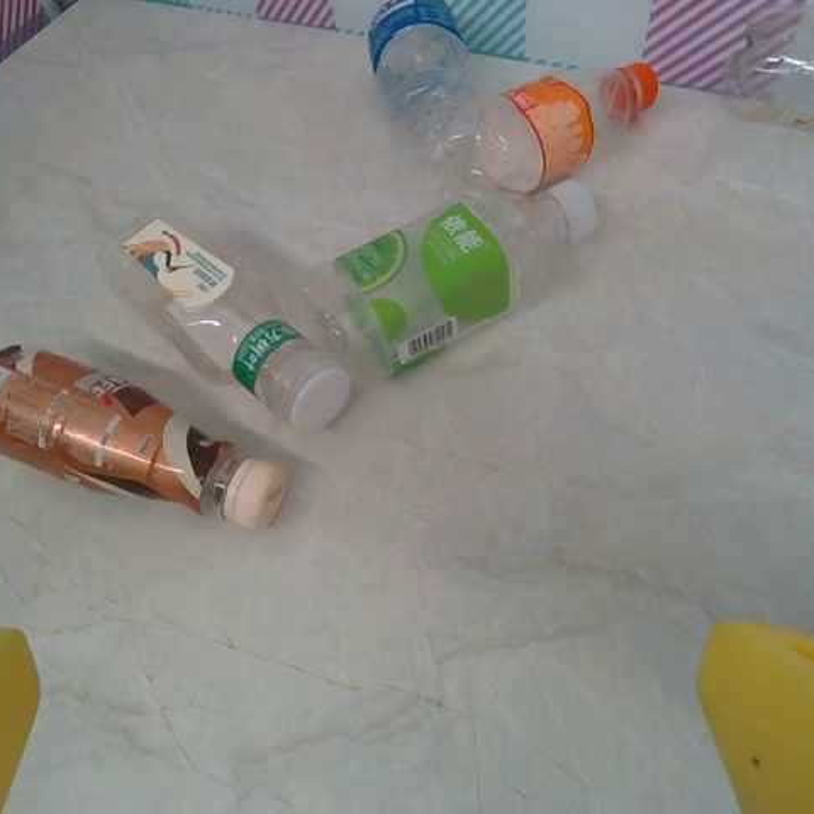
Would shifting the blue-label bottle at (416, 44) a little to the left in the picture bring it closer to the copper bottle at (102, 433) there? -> yes
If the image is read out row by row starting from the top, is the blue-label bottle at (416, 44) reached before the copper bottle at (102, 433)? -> yes
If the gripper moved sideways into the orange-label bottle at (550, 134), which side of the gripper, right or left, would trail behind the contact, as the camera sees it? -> left
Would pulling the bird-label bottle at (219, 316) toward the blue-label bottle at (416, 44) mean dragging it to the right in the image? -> yes
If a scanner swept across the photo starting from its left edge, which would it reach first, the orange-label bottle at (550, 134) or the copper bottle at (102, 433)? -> the copper bottle
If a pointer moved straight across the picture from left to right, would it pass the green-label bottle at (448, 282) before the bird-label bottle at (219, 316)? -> no
